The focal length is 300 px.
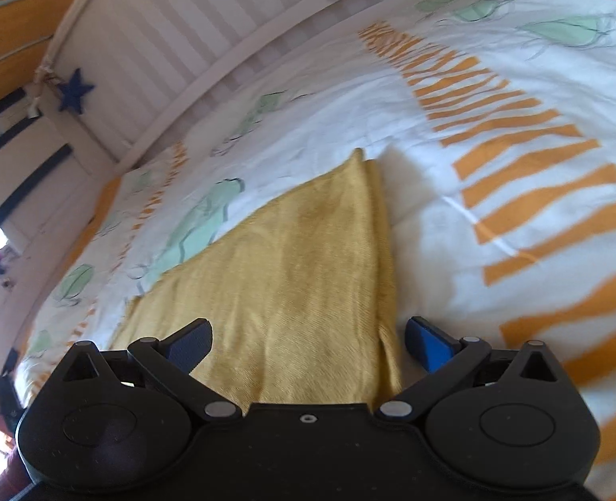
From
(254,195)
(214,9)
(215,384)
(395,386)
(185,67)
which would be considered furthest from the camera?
(185,67)

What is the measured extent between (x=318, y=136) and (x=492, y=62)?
22.7cm

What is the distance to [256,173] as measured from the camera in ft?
1.344

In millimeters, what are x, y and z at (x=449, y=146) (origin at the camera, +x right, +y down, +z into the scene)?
(95, -70, 176)

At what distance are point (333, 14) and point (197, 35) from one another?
498mm

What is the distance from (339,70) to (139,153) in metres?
1.035

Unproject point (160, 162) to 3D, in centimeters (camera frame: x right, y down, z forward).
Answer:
(-59.9, -36.1, 107.1)

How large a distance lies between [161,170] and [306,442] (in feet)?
3.916

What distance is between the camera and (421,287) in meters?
0.134

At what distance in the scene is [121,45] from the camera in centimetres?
82.9

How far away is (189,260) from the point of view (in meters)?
0.352

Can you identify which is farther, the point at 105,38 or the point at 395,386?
the point at 105,38

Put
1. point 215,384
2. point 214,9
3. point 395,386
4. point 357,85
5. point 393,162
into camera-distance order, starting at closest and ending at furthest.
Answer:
1. point 395,386
2. point 215,384
3. point 393,162
4. point 357,85
5. point 214,9

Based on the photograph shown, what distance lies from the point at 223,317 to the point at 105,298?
507 mm

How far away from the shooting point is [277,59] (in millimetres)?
888

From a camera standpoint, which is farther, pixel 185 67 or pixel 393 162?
pixel 185 67

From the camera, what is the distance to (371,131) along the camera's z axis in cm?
26.8

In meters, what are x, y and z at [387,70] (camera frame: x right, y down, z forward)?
(0.118, -0.267, 0.374)

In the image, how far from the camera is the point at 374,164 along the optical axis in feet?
0.735

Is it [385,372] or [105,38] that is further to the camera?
[105,38]

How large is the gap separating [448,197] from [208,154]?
0.792 metres

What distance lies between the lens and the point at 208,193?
523 mm

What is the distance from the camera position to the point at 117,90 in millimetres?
976
